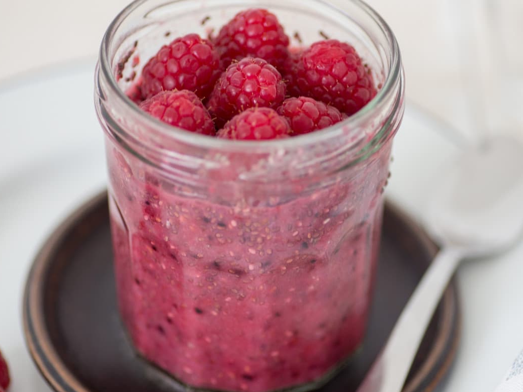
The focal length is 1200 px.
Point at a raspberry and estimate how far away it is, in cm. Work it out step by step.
Location: (332, 76)
Edges: (290, 64), (376, 92)
Apparent span = sqrt((376 - 290)**2 + (92 - 64)**2) = 90 px
Physical span ~ 2.4 cm
Depth = focal length * physical span / apparent span = 1200 * 2.4 / 90 = 32.0 cm
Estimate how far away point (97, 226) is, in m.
0.38
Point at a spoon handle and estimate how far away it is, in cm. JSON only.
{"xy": [390, 366], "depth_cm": 34.1}
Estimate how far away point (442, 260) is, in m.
0.38
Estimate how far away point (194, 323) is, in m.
0.33
